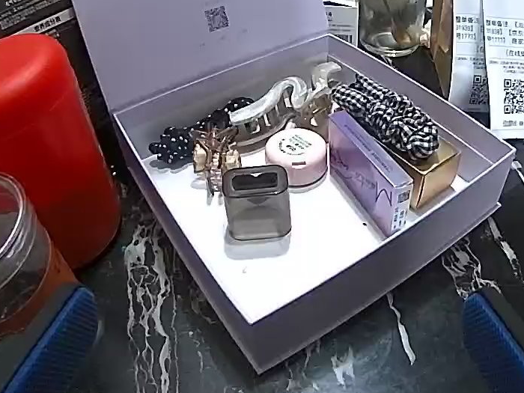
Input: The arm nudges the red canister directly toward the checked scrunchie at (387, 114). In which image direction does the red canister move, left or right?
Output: Right.
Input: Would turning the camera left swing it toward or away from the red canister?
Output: Toward.
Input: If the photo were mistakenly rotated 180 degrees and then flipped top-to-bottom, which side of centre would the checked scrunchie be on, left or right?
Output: Left.
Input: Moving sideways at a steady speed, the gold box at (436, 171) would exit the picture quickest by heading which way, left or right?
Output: Right.
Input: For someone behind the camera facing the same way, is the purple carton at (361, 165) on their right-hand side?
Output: Yes.
